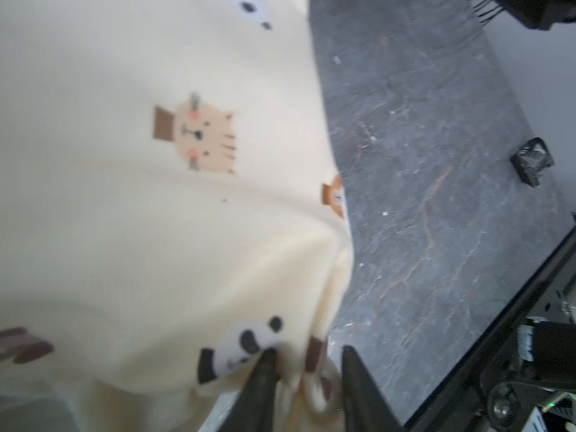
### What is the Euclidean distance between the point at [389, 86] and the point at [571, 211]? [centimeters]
approximately 39.5 cm

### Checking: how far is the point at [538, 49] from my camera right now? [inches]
approximately 13.5 in

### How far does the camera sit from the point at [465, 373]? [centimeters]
approximately 22.0 cm

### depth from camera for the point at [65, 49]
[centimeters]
approximately 10.0 cm

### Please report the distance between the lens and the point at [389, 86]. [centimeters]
approximately 26.5 cm

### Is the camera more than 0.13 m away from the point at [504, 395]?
yes

